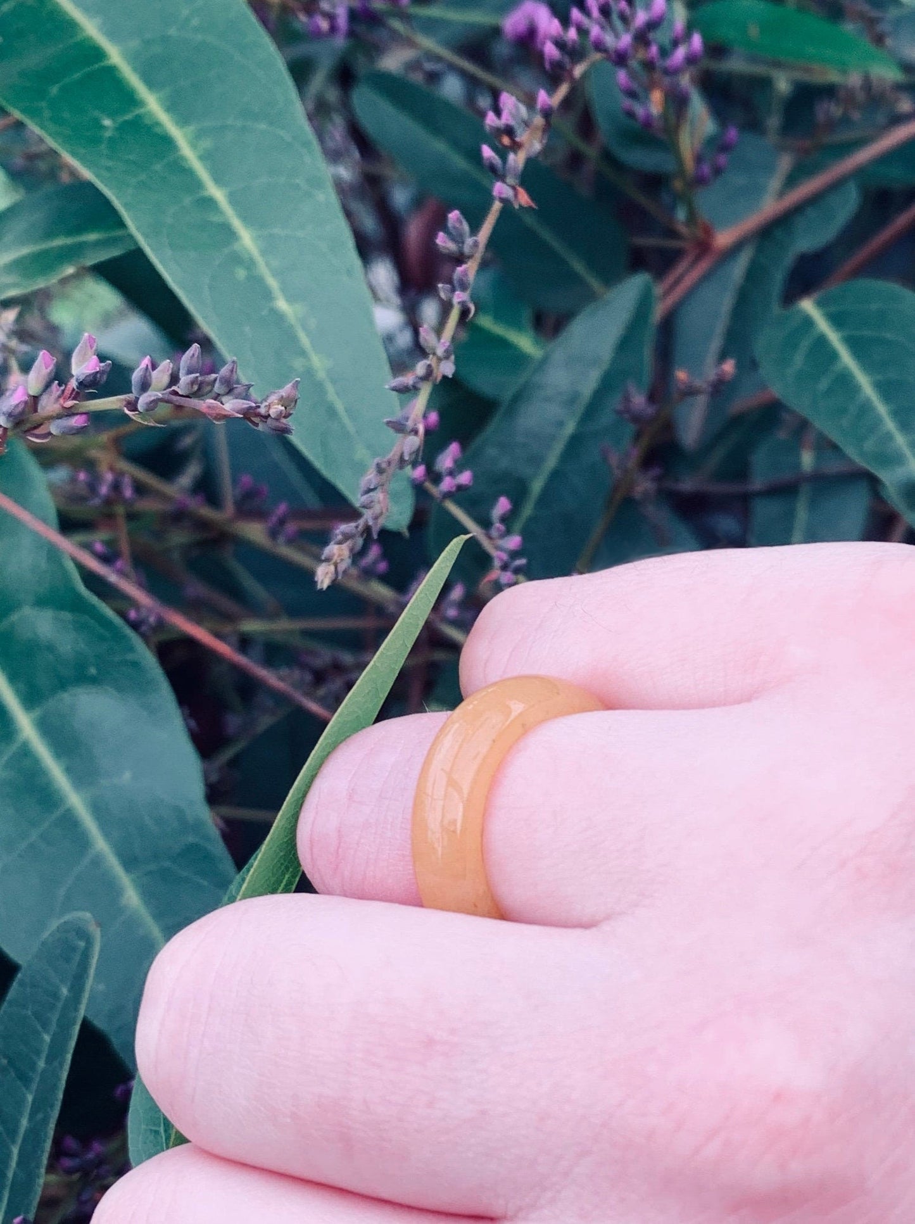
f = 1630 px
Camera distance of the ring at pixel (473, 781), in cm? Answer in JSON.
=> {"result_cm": 14.8}
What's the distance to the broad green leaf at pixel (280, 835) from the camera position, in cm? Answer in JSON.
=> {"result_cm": 16.1}
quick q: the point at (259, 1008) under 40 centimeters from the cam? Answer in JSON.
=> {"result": true}
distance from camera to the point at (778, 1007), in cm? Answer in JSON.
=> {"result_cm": 13.4}
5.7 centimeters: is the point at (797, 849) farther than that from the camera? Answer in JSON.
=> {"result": true}
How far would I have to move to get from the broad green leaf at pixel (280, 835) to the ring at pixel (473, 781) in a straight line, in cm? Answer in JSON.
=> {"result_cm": 2.4}
